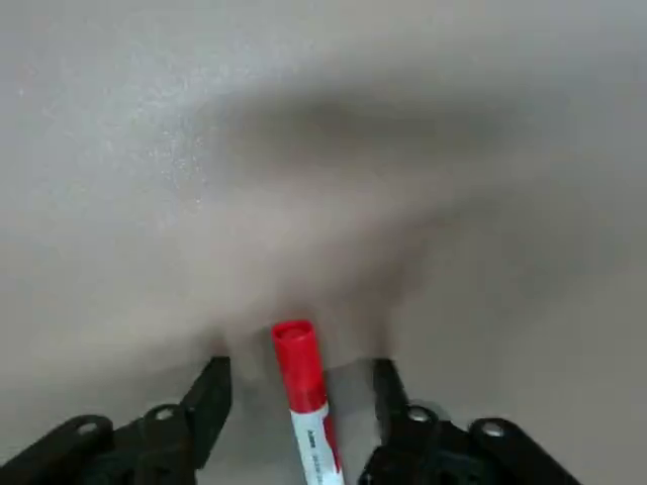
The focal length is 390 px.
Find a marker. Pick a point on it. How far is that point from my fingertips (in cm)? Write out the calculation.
Where the fingertips would meet: pixel (304, 375), depth: about 15.6 cm
Marker: pixel (295, 341), depth: about 13.4 cm
Forward = object depth - fingertip depth = 13.4 - 15.6 = -2.2 cm
Right of the fingertips: about -0.2 cm
Down from the fingertips: about -1.9 cm
Total distance = sqrt(forward^2 + right^2 + down^2) = sqrt((-2.2)^2 + (-0.2)^2 + (-1.9)^2) = 2.9 cm
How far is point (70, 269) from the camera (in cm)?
13.7
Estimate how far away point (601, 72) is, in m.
0.12
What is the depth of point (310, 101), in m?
0.12
